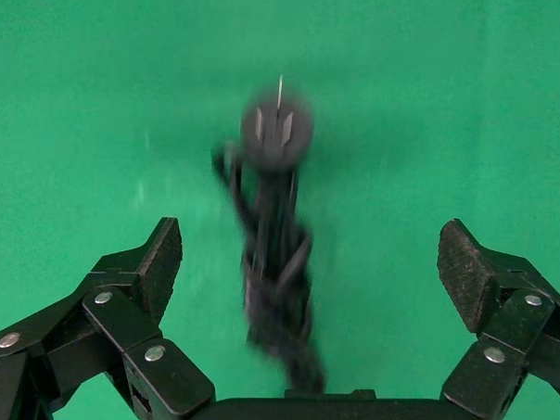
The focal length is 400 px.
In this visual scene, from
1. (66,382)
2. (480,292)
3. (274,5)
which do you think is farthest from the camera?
(274,5)

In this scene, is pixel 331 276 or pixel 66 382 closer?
pixel 66 382

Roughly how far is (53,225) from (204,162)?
4.01 inches

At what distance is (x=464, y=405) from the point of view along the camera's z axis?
0.235 ft

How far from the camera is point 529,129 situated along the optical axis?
22.6 centimetres

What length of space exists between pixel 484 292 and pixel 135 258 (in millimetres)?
109

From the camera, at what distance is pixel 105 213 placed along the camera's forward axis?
0.802 ft

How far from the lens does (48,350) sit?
0.095 meters

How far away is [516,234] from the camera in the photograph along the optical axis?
0.768 ft

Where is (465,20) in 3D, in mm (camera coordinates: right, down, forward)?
(102, -104, 219)

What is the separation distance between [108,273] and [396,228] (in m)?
0.168

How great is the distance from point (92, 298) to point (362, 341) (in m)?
0.183

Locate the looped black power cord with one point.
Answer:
(276, 262)

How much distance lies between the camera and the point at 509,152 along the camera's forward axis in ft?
0.748

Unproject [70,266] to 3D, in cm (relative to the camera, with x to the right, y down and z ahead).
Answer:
(-12.9, 3.5, 25.0)

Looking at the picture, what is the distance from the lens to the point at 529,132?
0.741ft

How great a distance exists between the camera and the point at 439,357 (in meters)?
0.247

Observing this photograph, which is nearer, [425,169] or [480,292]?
[480,292]
